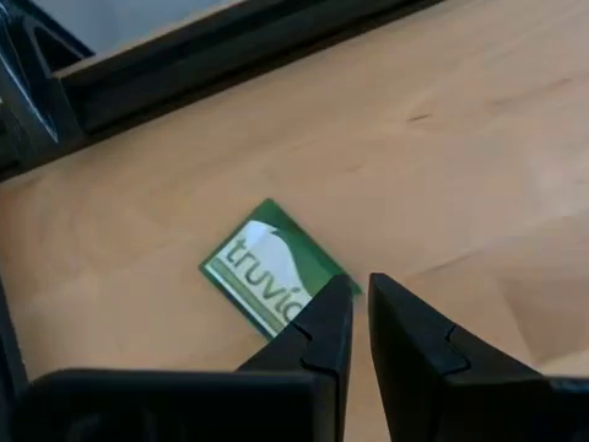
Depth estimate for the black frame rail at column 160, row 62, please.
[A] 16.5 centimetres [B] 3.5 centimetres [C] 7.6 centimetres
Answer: A
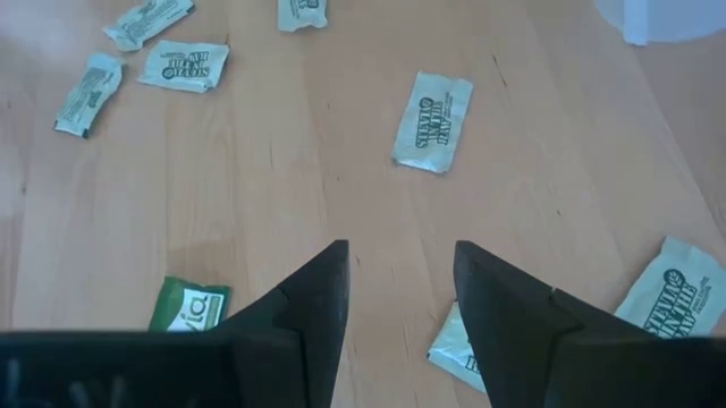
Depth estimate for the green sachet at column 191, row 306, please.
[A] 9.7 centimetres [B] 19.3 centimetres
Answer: B
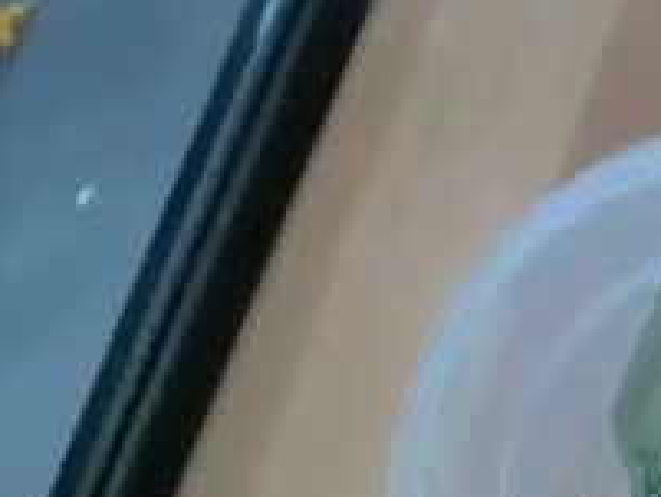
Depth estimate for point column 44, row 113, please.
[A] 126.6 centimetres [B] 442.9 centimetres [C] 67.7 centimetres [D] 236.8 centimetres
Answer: D
